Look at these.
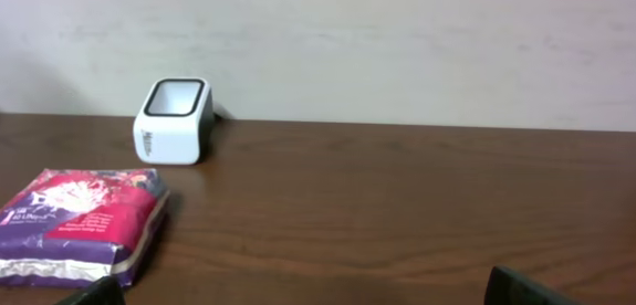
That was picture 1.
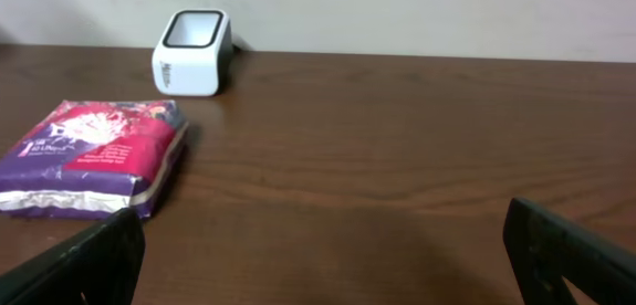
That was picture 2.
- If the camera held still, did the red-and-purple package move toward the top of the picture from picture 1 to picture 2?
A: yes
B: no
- A
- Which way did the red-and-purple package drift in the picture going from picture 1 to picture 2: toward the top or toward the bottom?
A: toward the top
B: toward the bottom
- A
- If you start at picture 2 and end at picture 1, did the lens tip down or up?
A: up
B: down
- A
